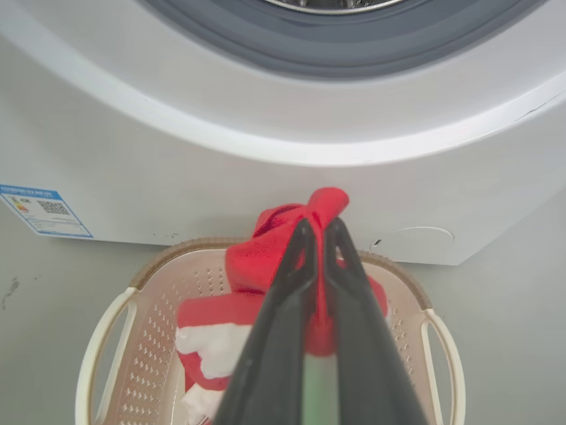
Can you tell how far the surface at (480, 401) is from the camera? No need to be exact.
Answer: 42 centimeters
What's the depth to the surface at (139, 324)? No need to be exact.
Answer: 34 centimeters
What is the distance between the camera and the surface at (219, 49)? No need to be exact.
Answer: 25 centimeters
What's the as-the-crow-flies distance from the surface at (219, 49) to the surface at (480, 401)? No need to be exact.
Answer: 53 centimeters
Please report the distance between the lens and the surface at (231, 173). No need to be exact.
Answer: 33 centimeters
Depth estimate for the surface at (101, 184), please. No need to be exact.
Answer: 37 centimeters
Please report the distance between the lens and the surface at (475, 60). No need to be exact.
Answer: 23 centimeters
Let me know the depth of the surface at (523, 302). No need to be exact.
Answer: 50 centimeters
